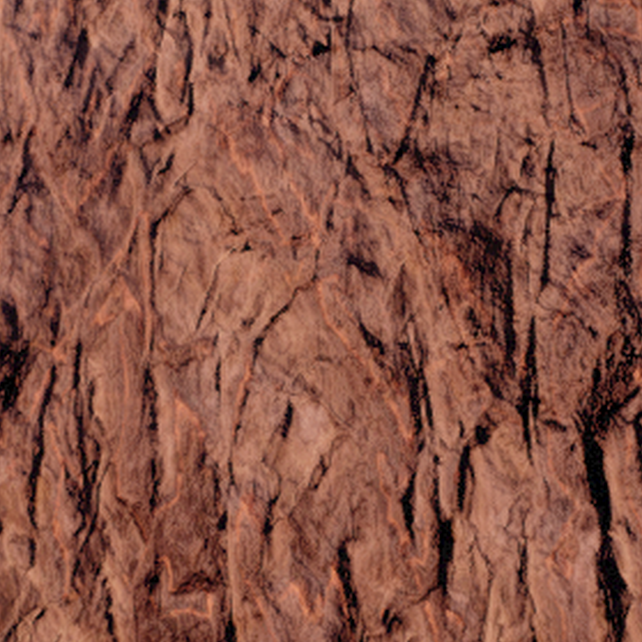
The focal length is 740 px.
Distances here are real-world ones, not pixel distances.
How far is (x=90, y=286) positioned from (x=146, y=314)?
0.43 metres

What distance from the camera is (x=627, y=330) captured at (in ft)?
13.7

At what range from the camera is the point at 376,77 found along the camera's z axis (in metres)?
4.67

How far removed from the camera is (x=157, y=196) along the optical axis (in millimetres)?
4678

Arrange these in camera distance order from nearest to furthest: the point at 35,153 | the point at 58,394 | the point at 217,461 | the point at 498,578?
the point at 498,578
the point at 217,461
the point at 58,394
the point at 35,153

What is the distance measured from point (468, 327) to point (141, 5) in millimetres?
2993

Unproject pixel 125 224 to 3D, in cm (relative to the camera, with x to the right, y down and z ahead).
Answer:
(-123, -56, 466)

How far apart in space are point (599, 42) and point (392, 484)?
8.96 feet

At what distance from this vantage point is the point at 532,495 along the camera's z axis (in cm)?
395

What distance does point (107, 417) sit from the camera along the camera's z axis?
4.26 meters

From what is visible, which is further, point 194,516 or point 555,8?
point 555,8

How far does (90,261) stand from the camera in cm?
464

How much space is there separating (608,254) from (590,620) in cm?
198

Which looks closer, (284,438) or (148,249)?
(284,438)

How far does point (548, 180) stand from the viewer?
4457 millimetres

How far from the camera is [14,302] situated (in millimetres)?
4651

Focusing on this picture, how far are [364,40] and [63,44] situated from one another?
205cm

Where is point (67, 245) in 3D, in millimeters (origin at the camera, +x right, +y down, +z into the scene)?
(-1617, -449, 4715)

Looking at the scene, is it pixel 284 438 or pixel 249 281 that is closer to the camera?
pixel 284 438

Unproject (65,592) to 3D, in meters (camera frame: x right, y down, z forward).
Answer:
(-1.45, 1.54, 3.89)

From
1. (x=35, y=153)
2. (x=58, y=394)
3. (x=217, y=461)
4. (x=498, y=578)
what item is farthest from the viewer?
(x=35, y=153)

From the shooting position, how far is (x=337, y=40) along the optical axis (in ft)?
15.6

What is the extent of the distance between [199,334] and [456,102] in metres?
2.00
